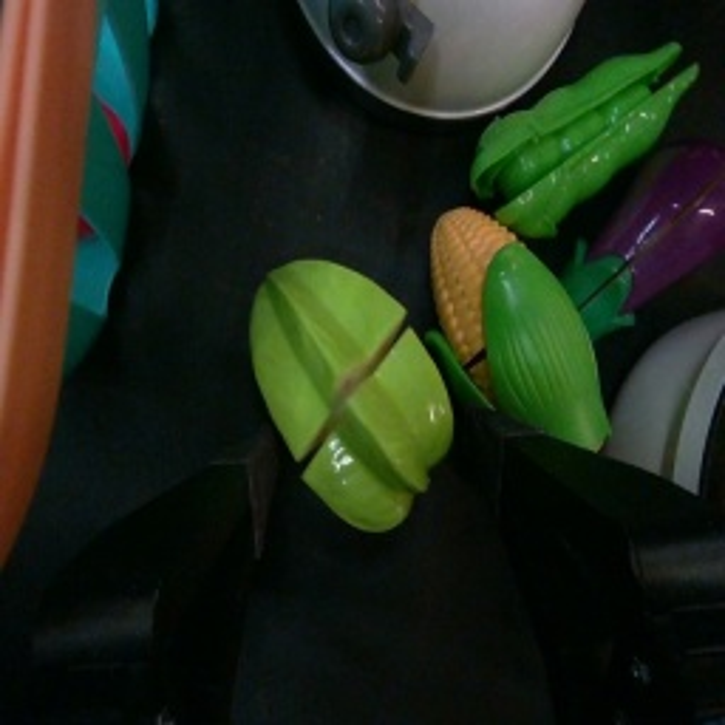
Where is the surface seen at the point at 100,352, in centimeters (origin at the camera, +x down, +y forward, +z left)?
(-0.3, 15.4, 9.2)

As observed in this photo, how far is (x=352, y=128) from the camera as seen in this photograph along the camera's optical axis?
164 millimetres

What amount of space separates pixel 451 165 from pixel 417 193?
0.02 m

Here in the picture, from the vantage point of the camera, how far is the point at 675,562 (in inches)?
2.83

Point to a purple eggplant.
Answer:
(666, 222)

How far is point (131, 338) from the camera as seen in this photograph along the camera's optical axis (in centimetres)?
15.5

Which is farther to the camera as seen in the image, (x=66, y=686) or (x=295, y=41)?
(x=295, y=41)

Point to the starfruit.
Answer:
(352, 392)

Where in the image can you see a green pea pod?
(581, 128)

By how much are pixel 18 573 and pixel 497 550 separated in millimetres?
171

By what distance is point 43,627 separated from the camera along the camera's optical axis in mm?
68

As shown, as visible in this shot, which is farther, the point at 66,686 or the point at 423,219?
the point at 423,219

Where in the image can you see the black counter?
(199, 341)

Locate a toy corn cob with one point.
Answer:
[522,321]

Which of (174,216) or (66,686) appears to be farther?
(174,216)

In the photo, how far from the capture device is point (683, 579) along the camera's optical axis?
0.235ft

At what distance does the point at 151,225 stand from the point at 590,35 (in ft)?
0.58

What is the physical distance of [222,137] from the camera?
0.16m

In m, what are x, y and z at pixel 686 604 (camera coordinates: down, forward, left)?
(0.029, 0.071, -0.052)

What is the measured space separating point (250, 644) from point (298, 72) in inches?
6.21

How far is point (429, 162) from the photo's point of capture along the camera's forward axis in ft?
0.55

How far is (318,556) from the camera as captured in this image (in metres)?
0.16
